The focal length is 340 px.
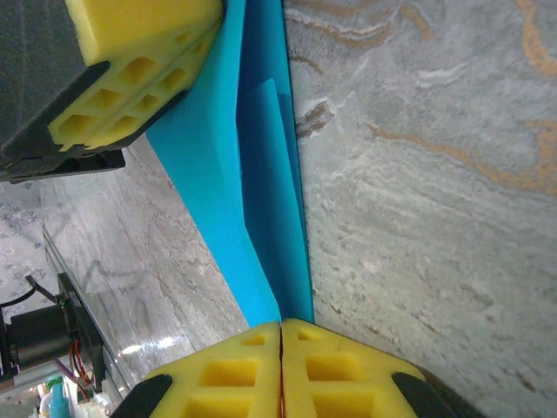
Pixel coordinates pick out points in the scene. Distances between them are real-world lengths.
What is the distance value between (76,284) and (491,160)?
1.555 feet

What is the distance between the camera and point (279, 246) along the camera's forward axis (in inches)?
3.70

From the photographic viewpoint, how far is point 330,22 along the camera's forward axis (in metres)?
0.074

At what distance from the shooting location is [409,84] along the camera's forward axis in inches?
2.45

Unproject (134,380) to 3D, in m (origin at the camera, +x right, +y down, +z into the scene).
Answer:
(-0.112, 0.132, 0.259)

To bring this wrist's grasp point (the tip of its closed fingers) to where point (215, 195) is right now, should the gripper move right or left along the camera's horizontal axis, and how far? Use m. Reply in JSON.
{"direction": "left", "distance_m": 0.024}

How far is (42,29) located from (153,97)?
0.118ft

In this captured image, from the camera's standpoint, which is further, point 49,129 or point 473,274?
point 49,129

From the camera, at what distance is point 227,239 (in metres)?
0.118

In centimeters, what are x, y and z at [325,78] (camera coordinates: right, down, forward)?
(1.0, -3.0, 7.7)

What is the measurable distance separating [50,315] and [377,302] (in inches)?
17.28

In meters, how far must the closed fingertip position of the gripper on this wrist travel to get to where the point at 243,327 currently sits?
0.032

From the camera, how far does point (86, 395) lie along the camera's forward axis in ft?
1.226

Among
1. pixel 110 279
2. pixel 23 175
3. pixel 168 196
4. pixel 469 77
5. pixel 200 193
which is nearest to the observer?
pixel 469 77

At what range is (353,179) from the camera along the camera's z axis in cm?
7.5

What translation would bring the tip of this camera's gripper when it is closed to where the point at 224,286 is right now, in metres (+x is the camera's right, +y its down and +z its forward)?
(-0.021, -0.007, 0.034)

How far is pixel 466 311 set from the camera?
6.0 centimetres

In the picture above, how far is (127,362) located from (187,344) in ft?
0.460

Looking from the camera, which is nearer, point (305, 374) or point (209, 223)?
point (305, 374)

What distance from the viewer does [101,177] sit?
0.244 meters

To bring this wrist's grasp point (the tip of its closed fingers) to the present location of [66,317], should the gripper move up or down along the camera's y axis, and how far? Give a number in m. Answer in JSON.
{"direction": "down", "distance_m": 0.091}

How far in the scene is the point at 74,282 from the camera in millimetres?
430

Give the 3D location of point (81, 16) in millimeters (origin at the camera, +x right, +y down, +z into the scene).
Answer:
(-43, -41, 72)

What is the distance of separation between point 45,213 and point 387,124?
65.1 cm

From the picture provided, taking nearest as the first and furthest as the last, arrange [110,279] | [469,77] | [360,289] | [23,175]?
[469,77]
[360,289]
[23,175]
[110,279]

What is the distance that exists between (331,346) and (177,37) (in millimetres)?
84

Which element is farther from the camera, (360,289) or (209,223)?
(209,223)
